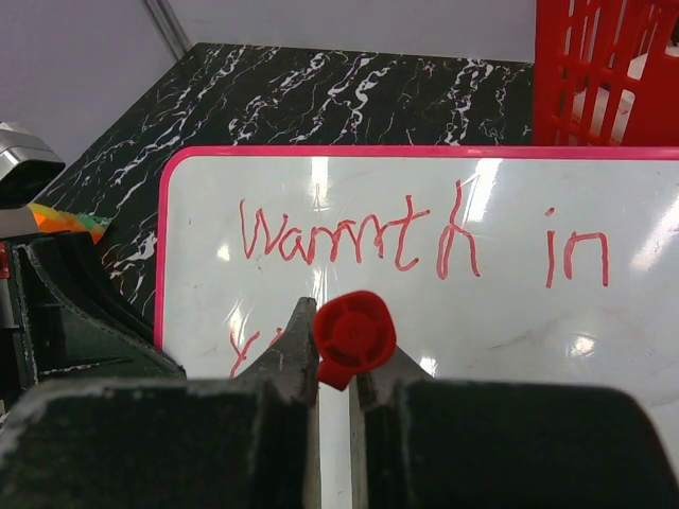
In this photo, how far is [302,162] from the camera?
233 millimetres

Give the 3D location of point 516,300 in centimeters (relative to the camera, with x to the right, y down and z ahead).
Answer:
(8.4, 2.0, 20.2)

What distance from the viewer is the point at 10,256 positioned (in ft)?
0.728

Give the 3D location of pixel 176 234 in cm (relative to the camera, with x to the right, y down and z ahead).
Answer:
(-10.5, -1.5, 25.9)

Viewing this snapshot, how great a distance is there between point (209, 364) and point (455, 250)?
0.532 feet

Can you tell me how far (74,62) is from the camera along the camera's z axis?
0.612 metres

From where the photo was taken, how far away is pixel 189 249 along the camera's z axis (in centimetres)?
25.7

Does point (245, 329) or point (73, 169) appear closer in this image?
point (245, 329)

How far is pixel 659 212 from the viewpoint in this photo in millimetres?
183

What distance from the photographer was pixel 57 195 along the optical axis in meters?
0.571

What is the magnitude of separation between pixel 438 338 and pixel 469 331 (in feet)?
0.052

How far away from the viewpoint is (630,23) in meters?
0.217

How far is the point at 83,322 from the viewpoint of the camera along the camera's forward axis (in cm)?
24.1

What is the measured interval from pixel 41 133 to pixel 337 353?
2.329 ft

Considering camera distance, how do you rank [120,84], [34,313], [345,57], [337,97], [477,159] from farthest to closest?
1. [120,84]
2. [345,57]
3. [337,97]
4. [34,313]
5. [477,159]

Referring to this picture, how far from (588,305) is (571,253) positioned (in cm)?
2.5

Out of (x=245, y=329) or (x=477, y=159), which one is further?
(x=245, y=329)

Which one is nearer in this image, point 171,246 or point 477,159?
point 477,159

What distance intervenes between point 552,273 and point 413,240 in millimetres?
68

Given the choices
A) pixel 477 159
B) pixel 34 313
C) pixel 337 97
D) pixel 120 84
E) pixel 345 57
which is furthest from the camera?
pixel 120 84

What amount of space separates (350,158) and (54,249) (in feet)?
0.592

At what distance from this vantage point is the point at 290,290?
23.8cm

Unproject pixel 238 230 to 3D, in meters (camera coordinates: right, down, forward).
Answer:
(-0.063, -0.017, 0.246)
